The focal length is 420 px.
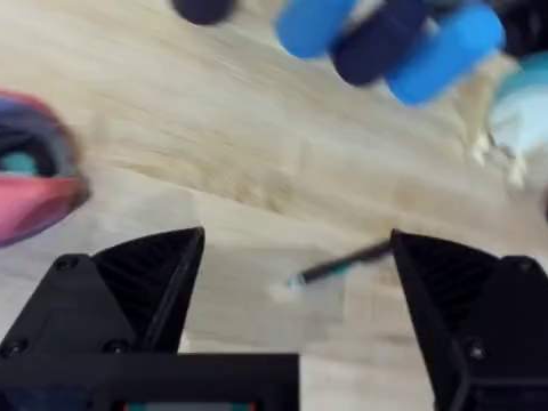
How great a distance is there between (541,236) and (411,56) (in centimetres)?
30.0

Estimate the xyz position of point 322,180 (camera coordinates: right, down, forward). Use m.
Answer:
(0.054, -0.027, 0.462)

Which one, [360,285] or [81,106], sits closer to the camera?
[81,106]

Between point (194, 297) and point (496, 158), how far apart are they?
0.414 m

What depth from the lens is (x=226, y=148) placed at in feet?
1.430

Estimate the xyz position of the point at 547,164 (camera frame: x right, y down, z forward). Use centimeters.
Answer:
(37.9, -5.6, 56.1)

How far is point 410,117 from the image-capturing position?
0.509 m

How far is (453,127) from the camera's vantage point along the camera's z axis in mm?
526

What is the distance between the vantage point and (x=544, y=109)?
45.6 centimetres

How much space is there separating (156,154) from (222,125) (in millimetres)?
74

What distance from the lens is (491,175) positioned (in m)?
0.531

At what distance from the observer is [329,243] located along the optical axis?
45.2 cm

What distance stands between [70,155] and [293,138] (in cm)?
22.1

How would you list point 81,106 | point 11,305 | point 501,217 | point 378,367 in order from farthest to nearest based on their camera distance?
1. point 501,217
2. point 378,367
3. point 81,106
4. point 11,305

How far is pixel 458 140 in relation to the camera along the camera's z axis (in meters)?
0.525

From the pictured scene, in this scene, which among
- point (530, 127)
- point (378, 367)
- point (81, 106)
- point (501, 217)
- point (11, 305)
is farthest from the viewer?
point (501, 217)

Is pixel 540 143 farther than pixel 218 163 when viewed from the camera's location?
Yes

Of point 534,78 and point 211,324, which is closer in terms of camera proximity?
point 211,324

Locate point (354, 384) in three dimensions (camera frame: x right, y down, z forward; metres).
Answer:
(0.084, 0.187, 0.435)

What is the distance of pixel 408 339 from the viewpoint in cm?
46.0

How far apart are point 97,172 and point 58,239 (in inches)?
2.68

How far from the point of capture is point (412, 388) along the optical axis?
1.484 feet

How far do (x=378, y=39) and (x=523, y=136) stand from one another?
0.774ft
